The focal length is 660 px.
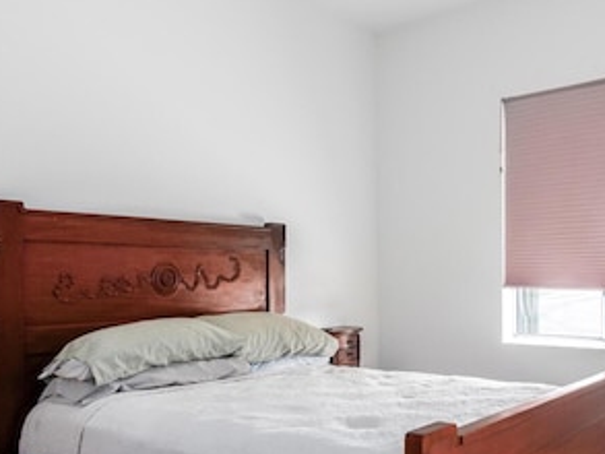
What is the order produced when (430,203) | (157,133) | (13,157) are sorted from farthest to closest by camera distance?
(430,203)
(157,133)
(13,157)

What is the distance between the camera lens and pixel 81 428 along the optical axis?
2.22 metres

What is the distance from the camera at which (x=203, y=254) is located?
129 inches

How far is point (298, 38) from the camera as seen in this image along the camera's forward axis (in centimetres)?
403

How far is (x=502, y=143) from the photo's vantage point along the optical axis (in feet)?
12.7

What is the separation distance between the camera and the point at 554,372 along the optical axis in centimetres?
352

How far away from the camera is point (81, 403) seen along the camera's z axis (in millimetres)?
2388

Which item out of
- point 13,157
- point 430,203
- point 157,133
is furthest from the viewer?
point 430,203

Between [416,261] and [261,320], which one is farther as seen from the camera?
[416,261]

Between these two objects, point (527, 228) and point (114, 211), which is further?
point (527, 228)

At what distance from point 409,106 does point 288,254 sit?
132 centimetres

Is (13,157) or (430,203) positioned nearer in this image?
(13,157)

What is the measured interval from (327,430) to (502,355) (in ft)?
7.63

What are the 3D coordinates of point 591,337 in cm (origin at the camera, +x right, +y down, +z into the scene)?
(163, 63, 358)

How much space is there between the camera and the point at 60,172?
9.50ft

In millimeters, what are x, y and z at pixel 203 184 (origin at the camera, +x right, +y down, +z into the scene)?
(-494, -205, 3433)

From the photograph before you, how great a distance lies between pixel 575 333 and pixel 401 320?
110 centimetres

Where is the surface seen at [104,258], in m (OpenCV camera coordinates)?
(-0.83, 0.15, 2.88)

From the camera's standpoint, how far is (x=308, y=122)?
4.05 metres

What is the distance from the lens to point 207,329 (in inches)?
109

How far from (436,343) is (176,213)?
183 cm

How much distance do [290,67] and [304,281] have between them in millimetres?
1258

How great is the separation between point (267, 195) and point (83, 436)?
6.10 ft
